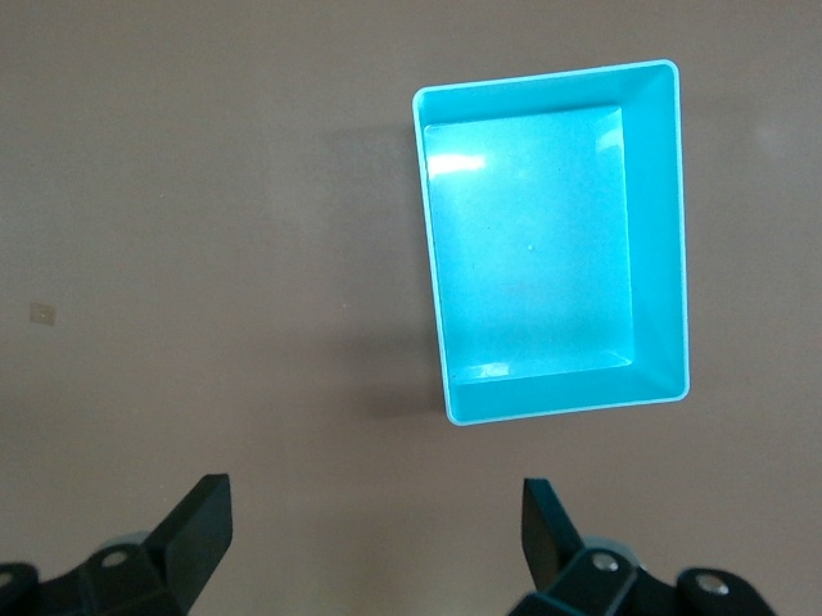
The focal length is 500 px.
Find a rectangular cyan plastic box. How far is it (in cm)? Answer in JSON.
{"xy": [668, 231], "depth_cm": 48.1}
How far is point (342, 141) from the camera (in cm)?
54.3
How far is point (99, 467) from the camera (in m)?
0.60
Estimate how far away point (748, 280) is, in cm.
56.4
